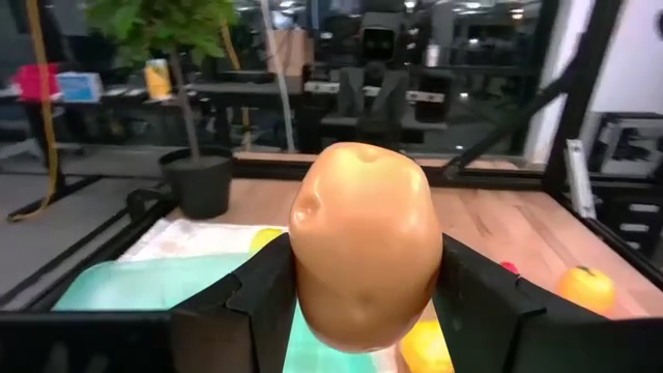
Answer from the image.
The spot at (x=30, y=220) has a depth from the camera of 80.1 inches.
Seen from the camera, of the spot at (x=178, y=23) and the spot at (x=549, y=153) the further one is the spot at (x=549, y=153).
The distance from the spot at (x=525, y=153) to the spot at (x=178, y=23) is 129.5 inches.
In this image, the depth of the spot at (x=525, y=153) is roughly 120.7 inches.
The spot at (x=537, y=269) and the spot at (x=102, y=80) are 90.3 inches apart.
